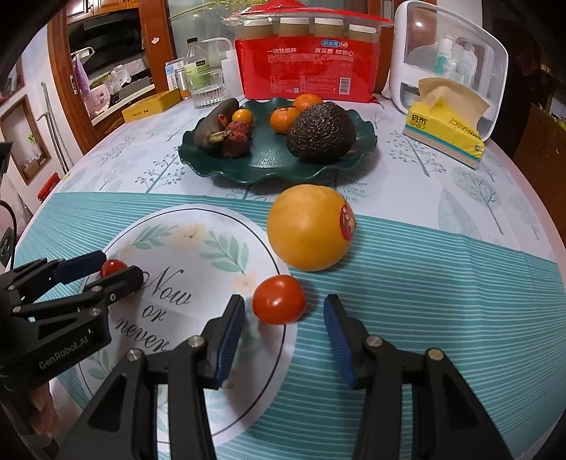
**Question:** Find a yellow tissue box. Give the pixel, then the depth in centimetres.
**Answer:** (446, 131), 21.8 centimeters

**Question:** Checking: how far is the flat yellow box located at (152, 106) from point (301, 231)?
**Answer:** 62.0 centimeters

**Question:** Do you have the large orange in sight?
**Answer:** yep

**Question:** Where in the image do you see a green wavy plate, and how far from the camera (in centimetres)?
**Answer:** (248, 177), 18.5 centimeters

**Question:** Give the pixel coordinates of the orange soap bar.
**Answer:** orange soap bar not found

